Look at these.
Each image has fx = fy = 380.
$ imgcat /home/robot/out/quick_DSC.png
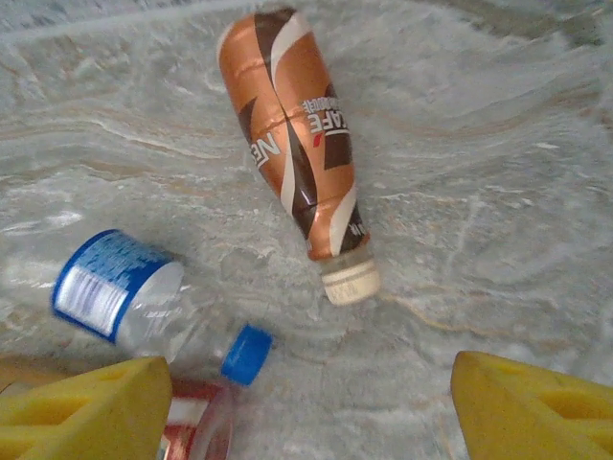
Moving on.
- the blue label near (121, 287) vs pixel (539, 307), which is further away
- Pixel (539, 307)
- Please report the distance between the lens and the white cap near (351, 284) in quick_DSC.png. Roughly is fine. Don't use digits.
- Twenty centimetres
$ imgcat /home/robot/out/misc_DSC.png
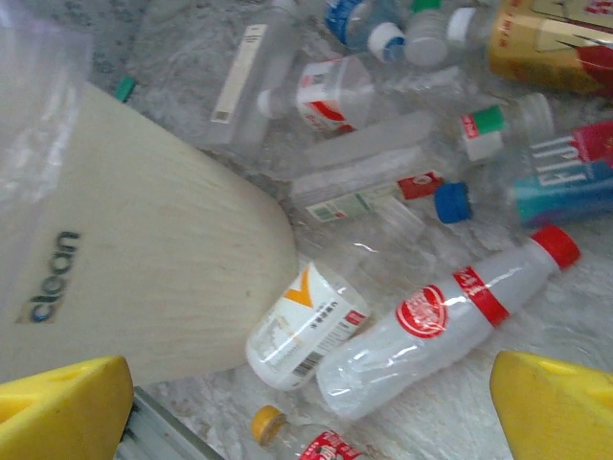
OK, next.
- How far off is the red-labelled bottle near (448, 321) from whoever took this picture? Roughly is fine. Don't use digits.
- Twenty-five centimetres
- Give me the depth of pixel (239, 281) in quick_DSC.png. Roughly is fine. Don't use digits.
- Twenty-four centimetres
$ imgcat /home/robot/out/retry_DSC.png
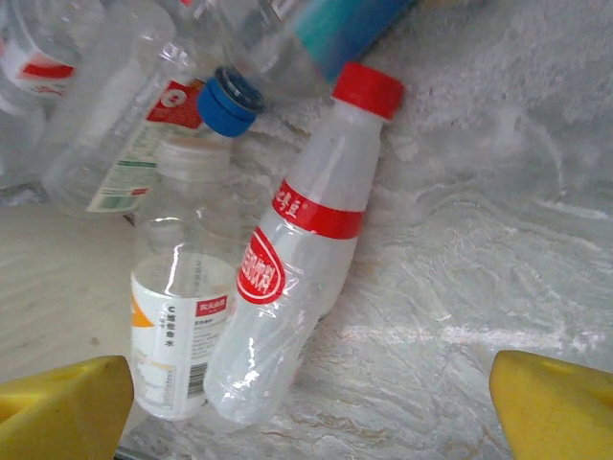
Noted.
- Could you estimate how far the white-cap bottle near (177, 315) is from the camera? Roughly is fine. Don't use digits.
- Twenty-two centimetres
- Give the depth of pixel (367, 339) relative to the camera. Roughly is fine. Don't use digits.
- Twenty-two centimetres
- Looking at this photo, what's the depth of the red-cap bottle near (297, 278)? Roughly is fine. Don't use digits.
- Eighteen centimetres
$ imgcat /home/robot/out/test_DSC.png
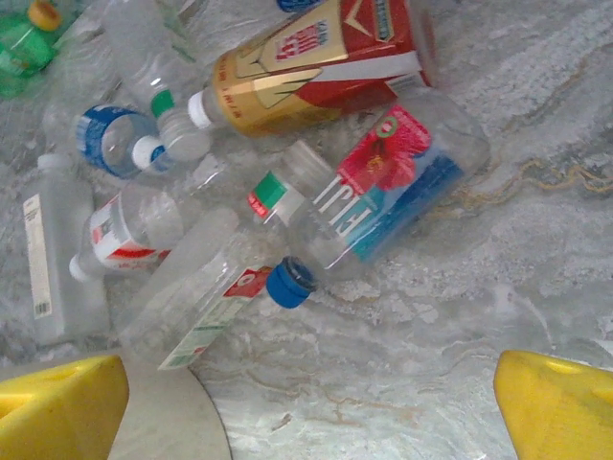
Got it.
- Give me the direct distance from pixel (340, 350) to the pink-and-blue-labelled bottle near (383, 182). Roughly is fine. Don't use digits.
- Thirteen centimetres
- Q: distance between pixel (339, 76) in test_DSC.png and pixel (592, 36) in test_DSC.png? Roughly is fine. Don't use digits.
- Fourteen centimetres
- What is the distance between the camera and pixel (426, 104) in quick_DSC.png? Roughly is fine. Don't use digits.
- Twenty-five centimetres
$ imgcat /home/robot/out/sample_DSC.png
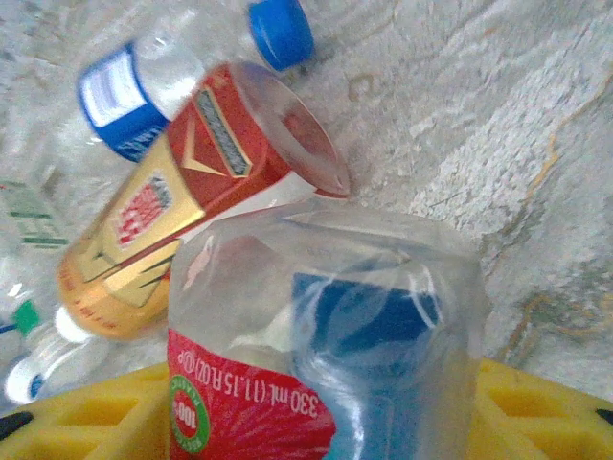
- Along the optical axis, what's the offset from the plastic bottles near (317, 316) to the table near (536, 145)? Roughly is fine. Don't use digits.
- Eight centimetres
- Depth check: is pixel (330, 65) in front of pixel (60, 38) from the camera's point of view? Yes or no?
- Yes
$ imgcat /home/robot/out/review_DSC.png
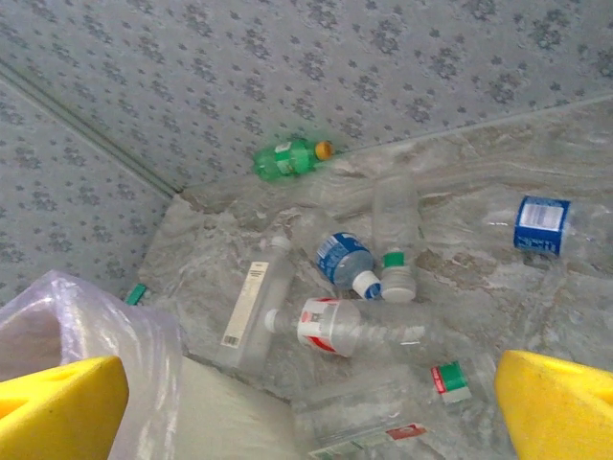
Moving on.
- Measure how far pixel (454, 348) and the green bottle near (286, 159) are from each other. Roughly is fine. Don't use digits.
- Forty-one centimetres
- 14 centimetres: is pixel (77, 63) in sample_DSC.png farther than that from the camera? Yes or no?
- Yes
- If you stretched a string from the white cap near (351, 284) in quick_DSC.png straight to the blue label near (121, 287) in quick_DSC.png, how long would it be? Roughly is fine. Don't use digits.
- Twelve centimetres
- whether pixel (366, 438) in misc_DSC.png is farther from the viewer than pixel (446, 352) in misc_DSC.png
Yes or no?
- Yes
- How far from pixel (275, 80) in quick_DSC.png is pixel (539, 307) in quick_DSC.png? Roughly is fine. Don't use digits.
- Twenty centimetres
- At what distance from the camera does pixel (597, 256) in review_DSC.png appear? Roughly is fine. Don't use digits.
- Thirty-seven centimetres
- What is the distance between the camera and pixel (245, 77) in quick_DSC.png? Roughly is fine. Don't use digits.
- Twenty centimetres
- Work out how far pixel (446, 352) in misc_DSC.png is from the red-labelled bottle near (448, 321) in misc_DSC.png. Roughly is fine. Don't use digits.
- Two centimetres
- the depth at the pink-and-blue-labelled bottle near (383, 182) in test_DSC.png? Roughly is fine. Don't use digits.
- Twenty-one centimetres
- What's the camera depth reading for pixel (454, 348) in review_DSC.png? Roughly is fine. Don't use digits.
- Forty centimetres
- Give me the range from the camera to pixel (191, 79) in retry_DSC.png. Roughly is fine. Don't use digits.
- Nineteen centimetres
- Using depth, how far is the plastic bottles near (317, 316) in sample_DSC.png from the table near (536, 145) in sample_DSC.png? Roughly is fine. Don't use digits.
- Thirteen centimetres
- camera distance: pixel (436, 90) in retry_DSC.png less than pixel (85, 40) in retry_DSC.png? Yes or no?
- Yes
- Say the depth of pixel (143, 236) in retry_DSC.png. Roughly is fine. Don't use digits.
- Twenty-three centimetres
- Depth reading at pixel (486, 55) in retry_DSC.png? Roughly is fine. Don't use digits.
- Sixteen centimetres
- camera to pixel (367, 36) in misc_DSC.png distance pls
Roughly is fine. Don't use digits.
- Thirty-six centimetres
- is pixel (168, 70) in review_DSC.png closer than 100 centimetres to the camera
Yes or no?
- Yes
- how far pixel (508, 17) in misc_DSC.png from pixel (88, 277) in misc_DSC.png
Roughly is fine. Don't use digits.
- Thirty-three centimetres
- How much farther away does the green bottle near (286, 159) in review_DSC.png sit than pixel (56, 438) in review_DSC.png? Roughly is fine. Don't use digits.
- Fifty-nine centimetres
